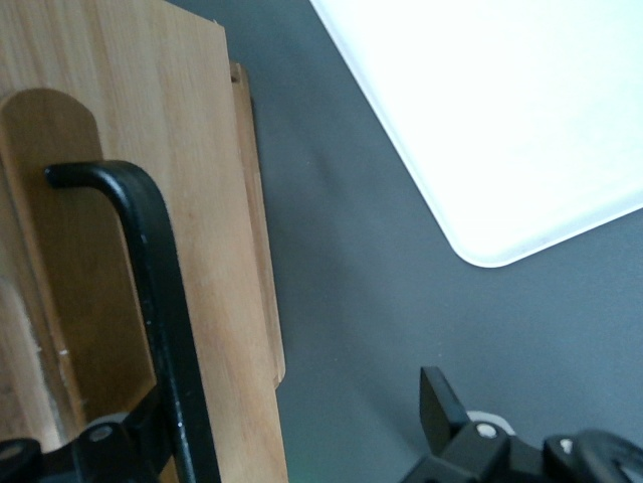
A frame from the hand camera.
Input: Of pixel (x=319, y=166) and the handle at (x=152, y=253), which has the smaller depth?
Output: The handle at (x=152, y=253).
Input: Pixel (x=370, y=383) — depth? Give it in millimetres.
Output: 429 mm.
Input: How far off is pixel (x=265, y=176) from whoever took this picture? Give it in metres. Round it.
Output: 0.41 m.
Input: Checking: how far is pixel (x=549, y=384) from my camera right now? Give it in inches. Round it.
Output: 14 in.
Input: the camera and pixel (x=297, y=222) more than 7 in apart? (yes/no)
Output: Yes.
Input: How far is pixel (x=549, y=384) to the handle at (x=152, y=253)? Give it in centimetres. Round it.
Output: 38 cm.
